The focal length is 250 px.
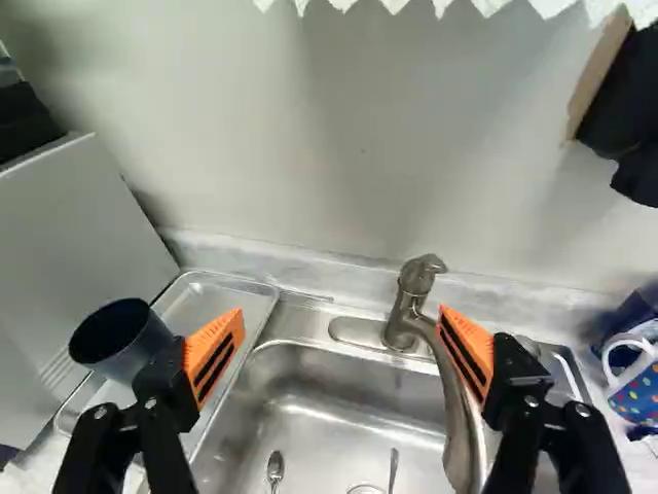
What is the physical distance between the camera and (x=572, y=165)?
0.998 feet

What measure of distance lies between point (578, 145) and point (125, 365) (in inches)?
23.38

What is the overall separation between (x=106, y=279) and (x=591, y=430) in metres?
0.558

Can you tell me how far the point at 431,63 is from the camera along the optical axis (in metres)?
0.269

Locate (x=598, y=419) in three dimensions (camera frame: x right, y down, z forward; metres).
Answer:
(0.103, 0.065, 0.093)

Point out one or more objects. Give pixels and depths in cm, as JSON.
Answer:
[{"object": "dark blue cup", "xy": [116, 333], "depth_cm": 33.0}, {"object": "tray", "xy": [228, 293], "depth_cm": 53.8}]

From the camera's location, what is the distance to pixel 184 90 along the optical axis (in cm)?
34.5

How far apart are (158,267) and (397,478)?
0.623 metres

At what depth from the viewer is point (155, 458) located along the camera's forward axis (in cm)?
8.4

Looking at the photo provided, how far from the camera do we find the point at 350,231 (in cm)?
45.1

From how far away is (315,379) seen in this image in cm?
51.8

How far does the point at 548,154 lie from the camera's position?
0.302 metres

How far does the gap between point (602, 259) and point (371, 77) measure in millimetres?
447

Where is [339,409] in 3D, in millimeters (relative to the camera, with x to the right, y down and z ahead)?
(3, 334, 537)

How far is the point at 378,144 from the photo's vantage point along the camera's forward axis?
339mm

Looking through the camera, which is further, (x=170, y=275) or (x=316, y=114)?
(x=170, y=275)

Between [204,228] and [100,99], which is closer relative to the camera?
[100,99]

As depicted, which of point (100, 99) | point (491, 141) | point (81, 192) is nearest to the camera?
point (491, 141)
